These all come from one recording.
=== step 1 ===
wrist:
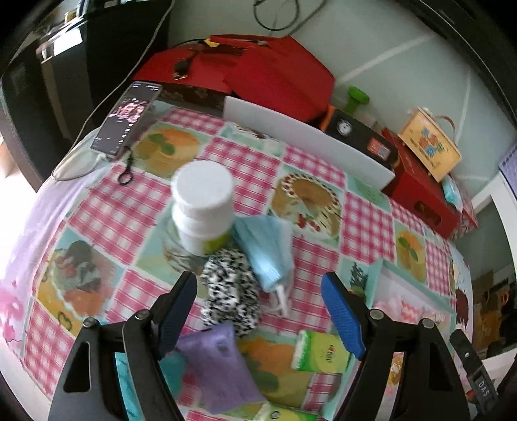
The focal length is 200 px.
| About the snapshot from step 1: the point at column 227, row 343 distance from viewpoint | 15.9 cm |
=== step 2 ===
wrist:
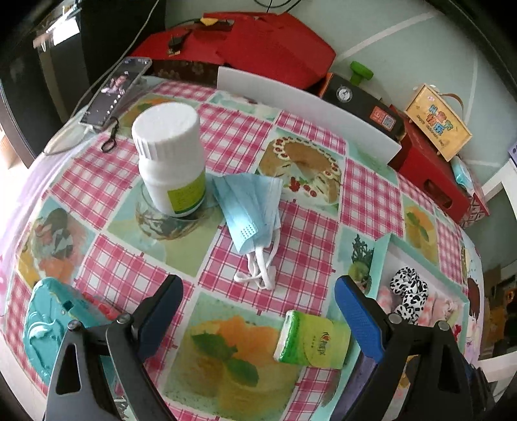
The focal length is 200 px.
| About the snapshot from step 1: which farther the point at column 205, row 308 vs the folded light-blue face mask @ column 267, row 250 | The folded light-blue face mask @ column 267, row 250 |
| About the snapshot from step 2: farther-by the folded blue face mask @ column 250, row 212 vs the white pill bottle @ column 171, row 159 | 4.9 cm |
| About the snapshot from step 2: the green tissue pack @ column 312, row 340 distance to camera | 13.9 cm |
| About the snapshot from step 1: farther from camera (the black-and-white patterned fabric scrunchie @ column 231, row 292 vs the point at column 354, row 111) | The point at column 354, row 111 |
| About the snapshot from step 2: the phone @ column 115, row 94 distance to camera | 21.7 cm |
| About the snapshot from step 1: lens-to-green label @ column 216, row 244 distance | 19.2 cm |
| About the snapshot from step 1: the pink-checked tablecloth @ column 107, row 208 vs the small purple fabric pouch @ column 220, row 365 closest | The small purple fabric pouch |
